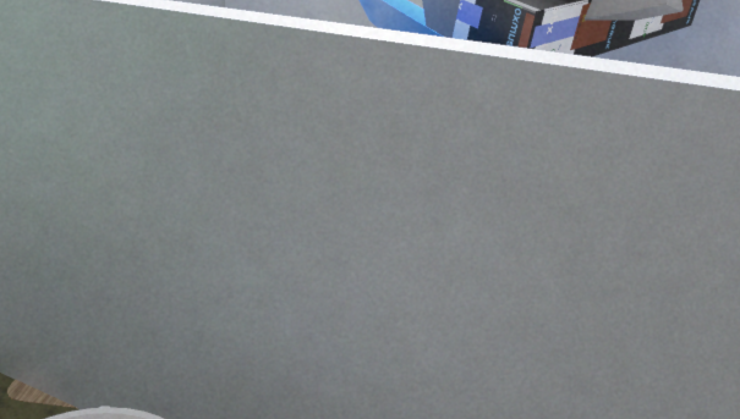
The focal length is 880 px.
Measured from the camera, point column 350, row 320 is 13.2 inches away.
Going straight from point column 9, row 296 to point column 105, row 254 covers 3.6 inches.
Relative to point column 702, row 364, point column 16, row 319 is further back by 7.7 inches.
Of point column 332, row 273 and point column 105, row 254, the one sitting further away is point column 105, row 254.
The distance from point column 16, row 319 to point column 350, row 320 is 8.6 inches.
In this image, the depth of point column 9, row 296 is roughly 17.9 inches.
